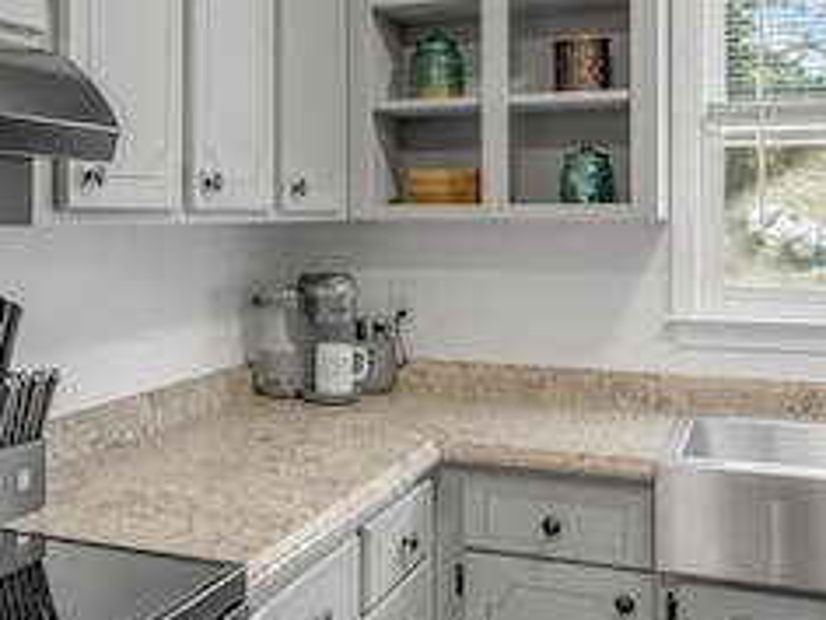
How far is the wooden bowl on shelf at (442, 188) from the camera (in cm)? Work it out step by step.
Edges: (403, 185), (481, 186)
Real size ~ 19.1 cm
Size in the image = sqrt((481 - 403)**2 + (186 - 185)**2) = 78 px
Focal length ~ 1110 px
Depth = focal length * real size / size in the image = 1110 * 19.1 / 78 = 271.8 cm
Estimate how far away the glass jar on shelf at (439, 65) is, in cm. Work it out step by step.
Edges: (436, 31), (436, 99)
Real size ~ 16.7 cm
Size in the image = 99 - 31 = 68 px
Depth = focal length * real size / size in the image = 1110 * 16.7 / 68 = 272.6 cm
